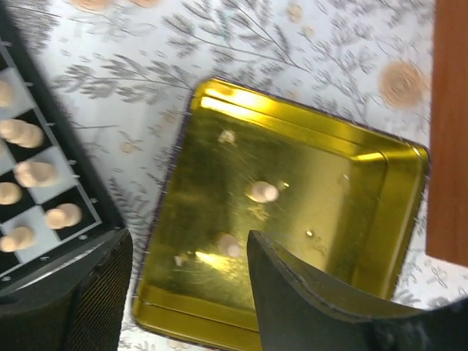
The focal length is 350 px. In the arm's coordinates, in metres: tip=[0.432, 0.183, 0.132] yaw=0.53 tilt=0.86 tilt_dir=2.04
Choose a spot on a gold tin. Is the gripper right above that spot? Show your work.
Gold tin: at (337, 200)
Spot straight below the gripper: (181, 217)
Error right in the image ≈ 0.127 m
Error up in the image ≈ 0.013 m
Image right, in the arm's axes = (cos(yaw), sin(yaw)) = (cos(0.53), sin(0.53)) = (0.863, 0.506)
Image up, in the arm's axes = (-sin(yaw), cos(yaw)) = (-0.506, 0.863)
Move = error right · image right + error up · image up = 0.127 · (0.863, 0.506) + 0.013 · (-0.506, 0.863) = (0.103, 0.075) m
New position = tip + move = (0.432, 0.183) + (0.103, 0.075) = (0.535, 0.258) m
Distance to move = √(0.103² + 0.075²) = 0.127 m
Lined up (within 0.02 m)? 0.127 ≥ 0.02, so no
